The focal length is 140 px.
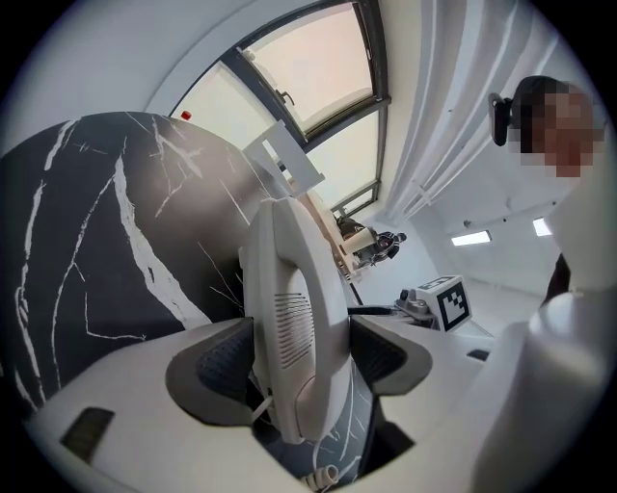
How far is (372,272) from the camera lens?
3.962 meters

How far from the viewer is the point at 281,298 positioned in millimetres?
93

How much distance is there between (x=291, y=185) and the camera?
0.580 m

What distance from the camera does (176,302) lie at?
0.077 m

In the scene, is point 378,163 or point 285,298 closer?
point 285,298

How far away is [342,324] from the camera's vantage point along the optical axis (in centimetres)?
8.4

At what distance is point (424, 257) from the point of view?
3.506m

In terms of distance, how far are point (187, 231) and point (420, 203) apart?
2670mm

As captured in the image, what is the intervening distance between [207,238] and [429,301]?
277 millimetres

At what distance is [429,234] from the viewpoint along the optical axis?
344.9cm

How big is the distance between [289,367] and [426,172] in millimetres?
2170

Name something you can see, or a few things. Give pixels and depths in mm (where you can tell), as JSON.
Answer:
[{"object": "handset", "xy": [332, 308], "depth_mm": 82}, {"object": "coiled cord", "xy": [322, 477]}]

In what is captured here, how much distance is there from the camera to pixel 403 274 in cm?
369.9

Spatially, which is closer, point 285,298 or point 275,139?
point 285,298

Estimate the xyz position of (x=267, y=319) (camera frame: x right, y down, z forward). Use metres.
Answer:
(-0.024, 0.046, 0.086)

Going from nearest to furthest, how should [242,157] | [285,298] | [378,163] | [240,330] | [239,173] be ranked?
1. [240,330]
2. [285,298]
3. [239,173]
4. [242,157]
5. [378,163]

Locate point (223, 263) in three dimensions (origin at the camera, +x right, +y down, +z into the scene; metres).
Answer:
(-0.080, 0.016, 0.133)

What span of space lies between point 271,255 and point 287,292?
0.090ft
